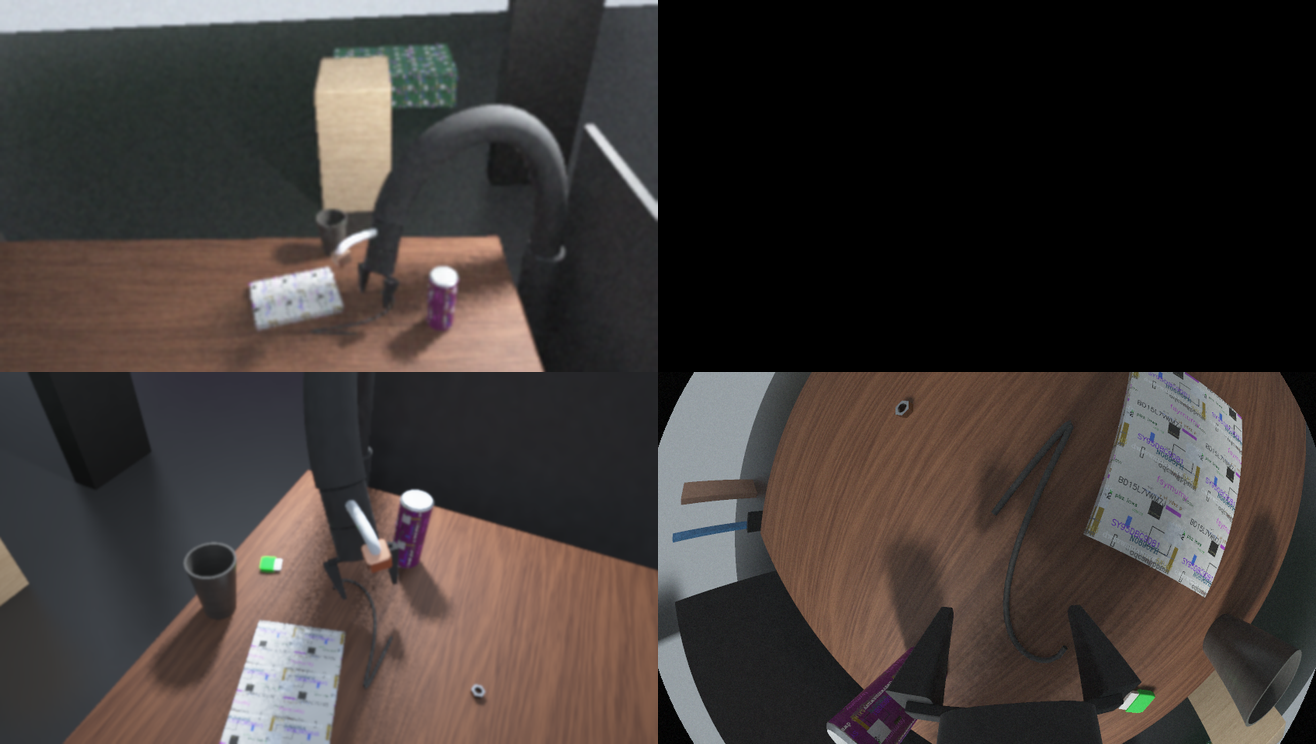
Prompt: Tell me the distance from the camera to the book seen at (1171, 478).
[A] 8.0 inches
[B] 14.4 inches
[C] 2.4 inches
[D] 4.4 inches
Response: D

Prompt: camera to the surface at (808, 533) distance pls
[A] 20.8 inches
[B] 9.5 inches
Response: B

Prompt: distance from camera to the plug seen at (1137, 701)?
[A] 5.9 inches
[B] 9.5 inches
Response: A

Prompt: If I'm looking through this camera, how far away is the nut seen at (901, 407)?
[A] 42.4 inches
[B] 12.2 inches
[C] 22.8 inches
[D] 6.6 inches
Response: D

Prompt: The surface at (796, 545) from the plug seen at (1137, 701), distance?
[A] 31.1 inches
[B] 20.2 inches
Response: B

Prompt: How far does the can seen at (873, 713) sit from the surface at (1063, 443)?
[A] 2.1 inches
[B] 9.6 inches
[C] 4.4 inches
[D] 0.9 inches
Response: B

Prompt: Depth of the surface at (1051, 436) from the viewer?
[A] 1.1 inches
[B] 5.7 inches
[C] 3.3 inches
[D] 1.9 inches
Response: B

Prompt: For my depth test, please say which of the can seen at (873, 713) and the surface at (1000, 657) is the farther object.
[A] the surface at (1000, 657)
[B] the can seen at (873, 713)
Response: A

